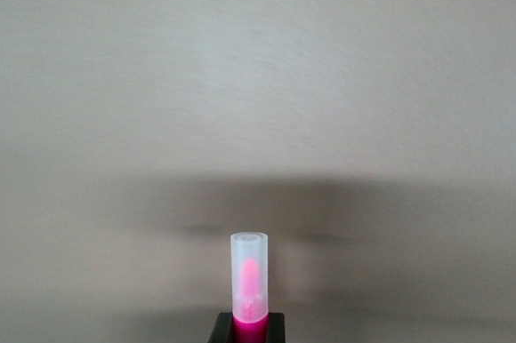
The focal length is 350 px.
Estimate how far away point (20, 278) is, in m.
0.182
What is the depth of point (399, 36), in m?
0.150
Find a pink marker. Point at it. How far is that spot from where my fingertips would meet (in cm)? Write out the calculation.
Where the fingertips would meet: at (249, 333), depth ≈ 16.4 cm
Pink marker: at (249, 270), depth ≈ 14.2 cm
Forward = object depth - fingertip depth = 14.2 - 16.4 = -2.2 cm
Right of the fingertips ≈ 0.1 cm
Down from the fingertips ≈ -3.5 cm
Distance = √(forward² + right² + down²) = √((-2.2)² + 0.1² + (-3.5)²) = 4.1 cm
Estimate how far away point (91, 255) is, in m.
0.178
